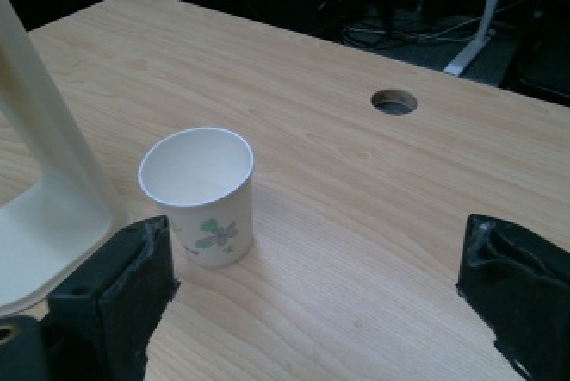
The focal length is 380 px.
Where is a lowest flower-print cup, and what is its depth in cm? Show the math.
Pixel: (197, 168)
Edges: (173, 134), (249, 245)
Size in pixels = √((249 − 173)² + (245 − 134)²) = 135 px
Actual size ≈ 9.4 cm
Distance = focal length × actual size ÷ size in pixels = 380 × 9.4 ÷ 135 = 26.5 cm
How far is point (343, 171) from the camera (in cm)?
34.0
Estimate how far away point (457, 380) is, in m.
0.219
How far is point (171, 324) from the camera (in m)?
0.250
